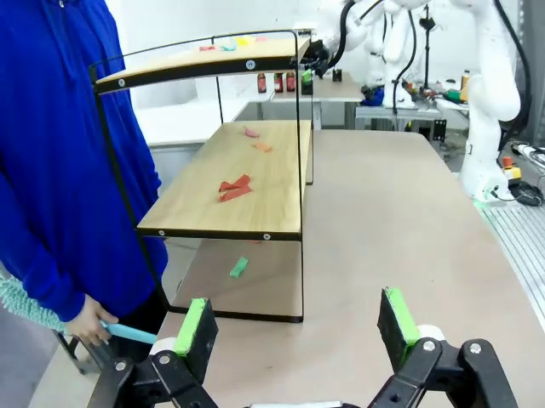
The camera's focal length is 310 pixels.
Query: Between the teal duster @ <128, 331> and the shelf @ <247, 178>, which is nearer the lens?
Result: The shelf is in front.
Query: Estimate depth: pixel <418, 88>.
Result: The camera is 232.6 cm from pixel <418, 88>.
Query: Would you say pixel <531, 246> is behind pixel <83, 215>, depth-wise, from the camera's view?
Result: Yes
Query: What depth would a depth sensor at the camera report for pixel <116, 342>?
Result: Its depth is about 70.8 cm.
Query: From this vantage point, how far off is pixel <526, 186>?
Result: Looks like 91.7 cm.
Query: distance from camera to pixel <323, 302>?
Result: The camera is 44.3 cm from pixel <323, 302>.
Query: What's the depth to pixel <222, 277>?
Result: Around 50.1 cm.
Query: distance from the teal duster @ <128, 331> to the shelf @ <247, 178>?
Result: Somewhere around 44.0 cm.
